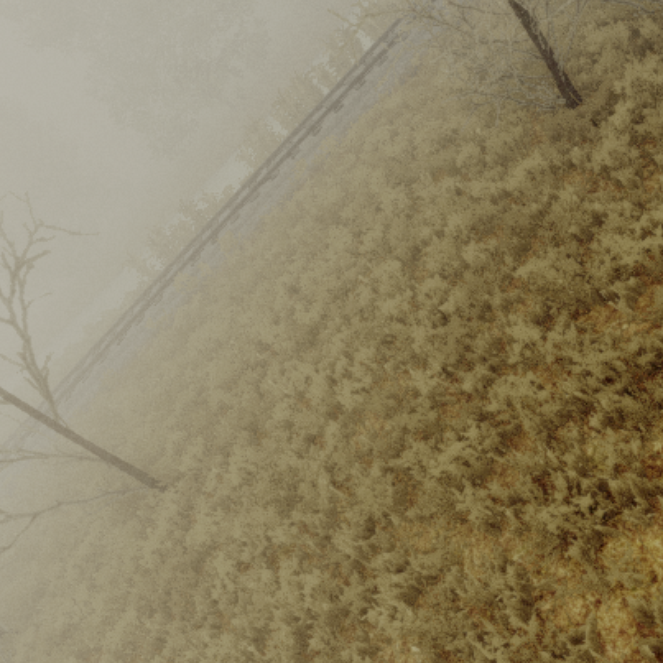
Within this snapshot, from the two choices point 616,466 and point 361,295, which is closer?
point 616,466

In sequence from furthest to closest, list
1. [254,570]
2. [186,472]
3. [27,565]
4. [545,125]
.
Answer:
1. [27,565]
2. [186,472]
3. [545,125]
4. [254,570]

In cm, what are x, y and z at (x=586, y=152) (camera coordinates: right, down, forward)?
(357, -254, 715)

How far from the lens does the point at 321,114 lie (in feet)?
53.7

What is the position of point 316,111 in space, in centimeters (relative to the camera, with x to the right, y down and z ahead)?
(-53, -783, 1775)

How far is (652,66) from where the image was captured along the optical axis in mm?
6724

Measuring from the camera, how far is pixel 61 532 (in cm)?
1295

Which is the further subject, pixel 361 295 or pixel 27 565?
pixel 27 565

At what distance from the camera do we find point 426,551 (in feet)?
19.1

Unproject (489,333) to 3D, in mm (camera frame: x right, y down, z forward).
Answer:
(2019, -19, 6815)

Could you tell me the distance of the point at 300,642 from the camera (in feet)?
20.5

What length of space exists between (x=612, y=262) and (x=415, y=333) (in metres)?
2.46

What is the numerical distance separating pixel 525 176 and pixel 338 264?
4.25 meters

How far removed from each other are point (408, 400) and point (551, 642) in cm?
311

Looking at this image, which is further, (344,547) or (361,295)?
(361,295)

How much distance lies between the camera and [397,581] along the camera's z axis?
550cm

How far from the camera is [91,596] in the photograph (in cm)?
980

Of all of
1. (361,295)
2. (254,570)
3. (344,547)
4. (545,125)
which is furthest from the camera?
(361,295)

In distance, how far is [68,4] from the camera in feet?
96.2

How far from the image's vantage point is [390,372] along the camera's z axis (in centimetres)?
769

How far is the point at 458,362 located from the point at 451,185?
3709 mm

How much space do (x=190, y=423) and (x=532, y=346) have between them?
25.4 ft
